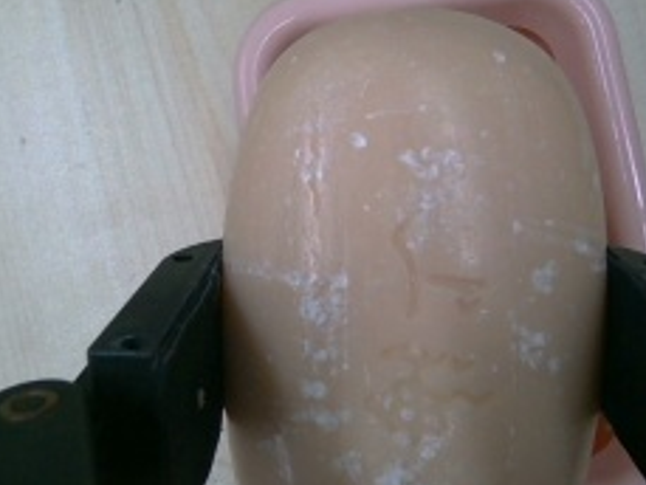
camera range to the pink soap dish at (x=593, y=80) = 13.1 cm.
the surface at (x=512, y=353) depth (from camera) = 6.9 cm.
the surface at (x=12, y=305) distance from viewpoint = 16.3 cm.
